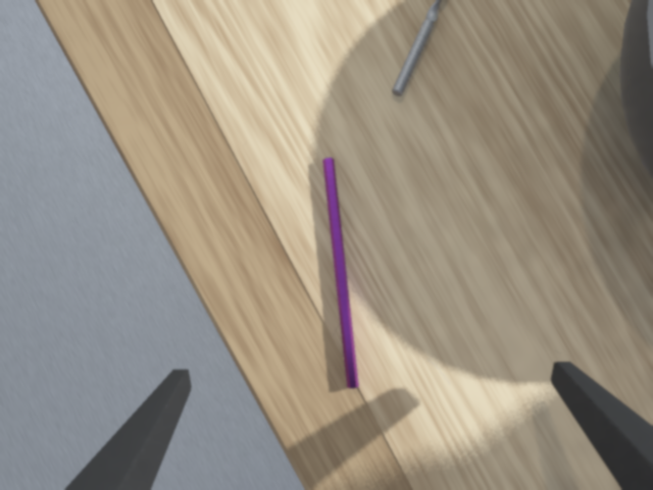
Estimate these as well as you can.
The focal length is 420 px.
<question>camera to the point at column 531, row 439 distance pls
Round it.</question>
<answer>I'd say 6 inches.</answer>
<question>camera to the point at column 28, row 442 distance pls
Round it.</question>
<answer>I'd say 32 inches.</answer>
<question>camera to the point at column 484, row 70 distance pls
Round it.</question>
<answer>I'd say 6 inches.</answer>
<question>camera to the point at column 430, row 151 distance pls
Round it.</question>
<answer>I'd say 6 inches.</answer>
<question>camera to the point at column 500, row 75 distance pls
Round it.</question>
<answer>I'd say 6 inches.</answer>
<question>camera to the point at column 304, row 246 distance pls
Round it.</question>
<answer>I'd say 6 inches.</answer>
